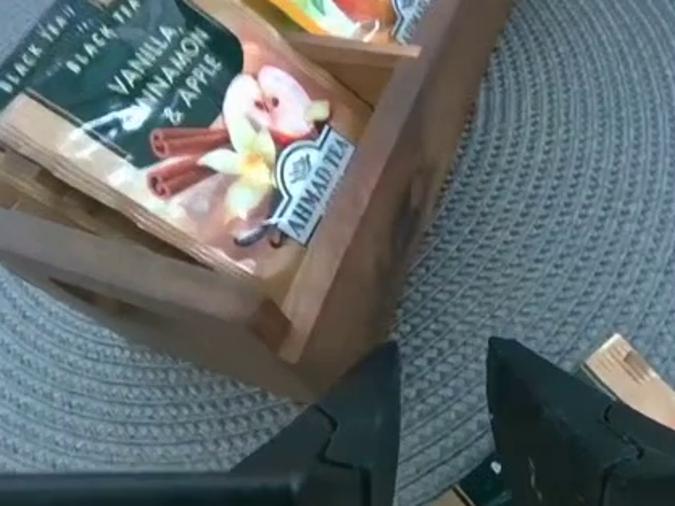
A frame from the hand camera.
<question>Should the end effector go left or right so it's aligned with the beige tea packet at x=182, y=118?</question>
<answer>Hmm, left.</answer>
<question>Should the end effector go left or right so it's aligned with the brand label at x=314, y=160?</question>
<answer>Hmm, left.</answer>
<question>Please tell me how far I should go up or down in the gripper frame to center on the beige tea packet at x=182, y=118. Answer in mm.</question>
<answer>Shift 46 mm up.</answer>
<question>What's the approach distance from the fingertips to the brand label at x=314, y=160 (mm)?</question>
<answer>Estimated 32 mm.</answer>
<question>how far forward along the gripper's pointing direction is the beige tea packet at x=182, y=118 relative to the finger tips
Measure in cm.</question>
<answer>About 2.6 cm along the axis.</answer>
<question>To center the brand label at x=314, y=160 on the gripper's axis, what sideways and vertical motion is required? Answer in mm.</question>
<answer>Go 29 mm left and 35 mm up.</answer>
